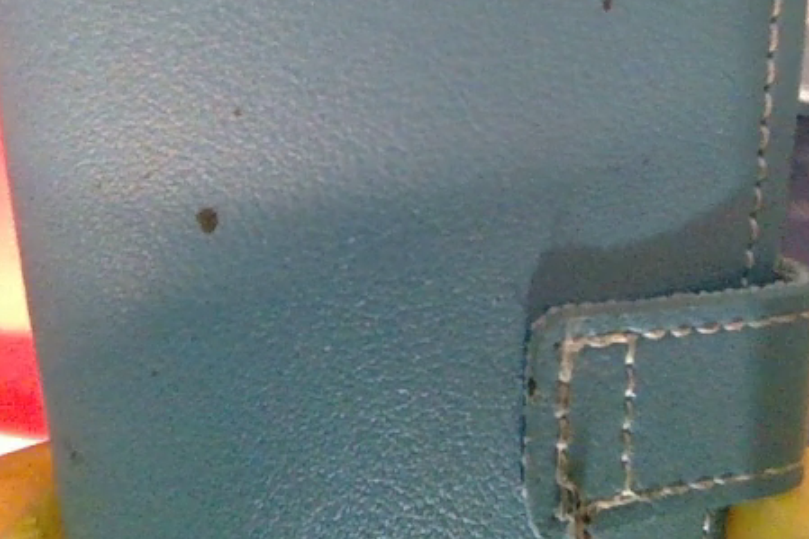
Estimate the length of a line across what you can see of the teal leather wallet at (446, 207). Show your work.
Real size ≈ 7.0 cm
Opposite edges: (17, 215), (783, 202)
Size in pixels = sqrt((783 - 17)^2 + (215 - 202)^2) = 766 px
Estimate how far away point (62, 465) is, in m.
0.067
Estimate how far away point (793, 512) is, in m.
0.066
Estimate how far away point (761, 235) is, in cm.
6.6
